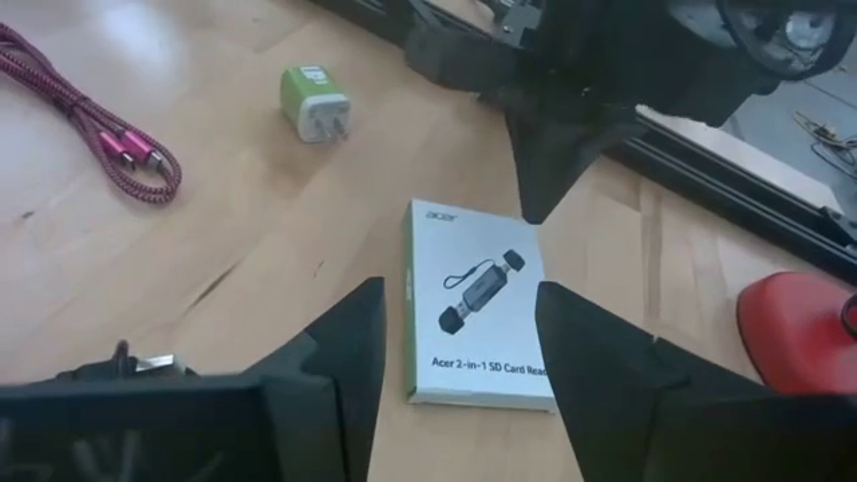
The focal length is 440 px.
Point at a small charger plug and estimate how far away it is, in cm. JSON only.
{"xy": [314, 99], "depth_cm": 26.7}
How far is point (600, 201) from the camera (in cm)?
36.3
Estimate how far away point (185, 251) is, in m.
0.21
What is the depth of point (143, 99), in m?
0.26
